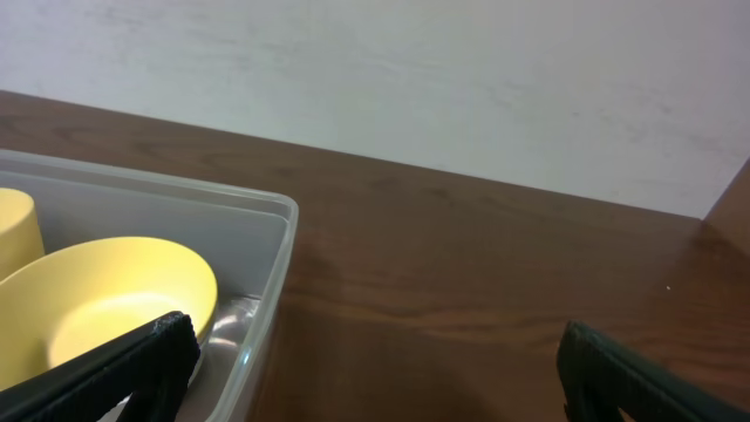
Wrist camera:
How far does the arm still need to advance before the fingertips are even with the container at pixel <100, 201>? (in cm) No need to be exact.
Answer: Roughly 18 centimeters.
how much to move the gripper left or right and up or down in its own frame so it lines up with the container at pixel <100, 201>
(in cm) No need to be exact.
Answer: Move 20 centimeters to the left and 4 centimeters down.
